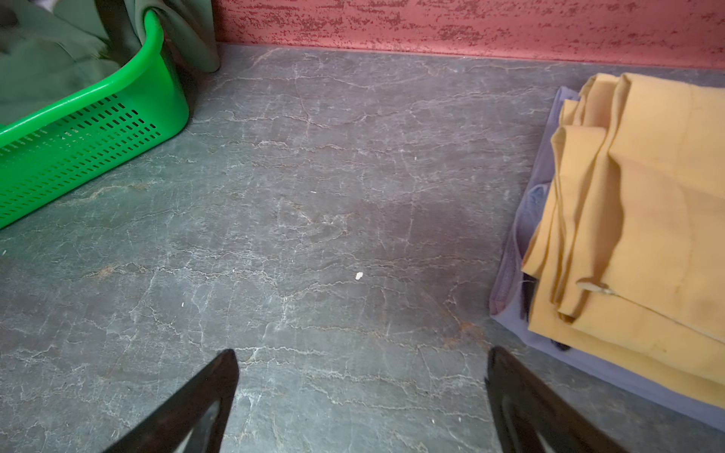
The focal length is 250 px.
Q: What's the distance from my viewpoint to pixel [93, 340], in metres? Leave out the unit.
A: 0.242
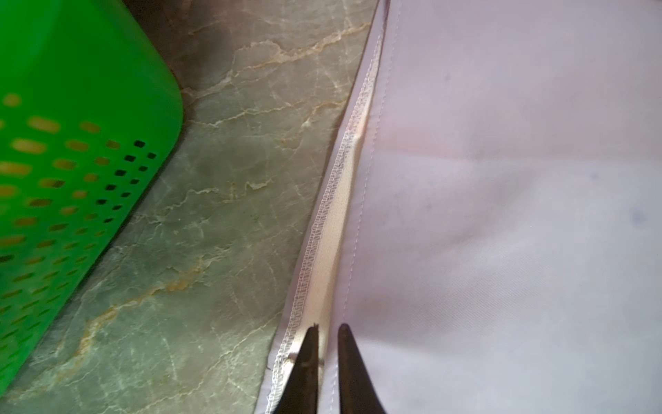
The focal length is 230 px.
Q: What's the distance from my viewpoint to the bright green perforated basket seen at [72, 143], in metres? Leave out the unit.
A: 0.078
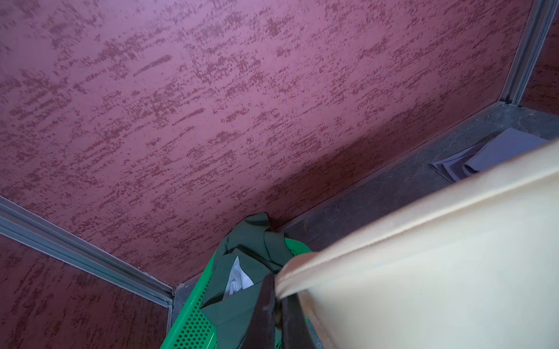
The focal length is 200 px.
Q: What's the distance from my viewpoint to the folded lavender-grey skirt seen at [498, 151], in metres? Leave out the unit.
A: 0.454
